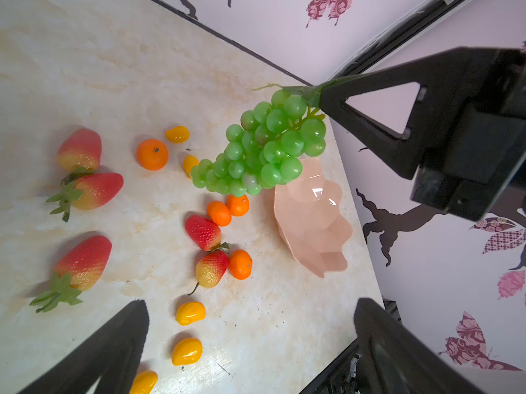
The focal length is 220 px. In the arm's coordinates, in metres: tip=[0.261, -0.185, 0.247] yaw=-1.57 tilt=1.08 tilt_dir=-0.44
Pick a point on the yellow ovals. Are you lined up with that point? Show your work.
Yellow ovals: at (190, 312)
Spot straight below the gripper: (126, 308)
Error right in the picture ≈ 0.073 m
Error up in the picture ≈ -0.005 m
Picture right, in the arm's axes = (cos(yaw), sin(yaw)) = (cos(-1.57), sin(-1.57)) = (0.001, -1.000)
Picture up, in the arm's axes = (-sin(yaw), cos(yaw)) = (1.000, 0.001)
Move = error right * picture right + error up * picture up = 0.073 * (0.001, -1.000) + (-0.005) * (1.000, 0.001) = (-0.005, -0.073) m
Target = tip + move = (0.261, -0.185) + (-0.005, -0.073) = (0.256, -0.258) m
Length of the move = sqrt((-0.005)^2 + (-0.073)^2) = 0.073 m
Lined up (within 0.02 m)? 0.073 >= 0.02, so no
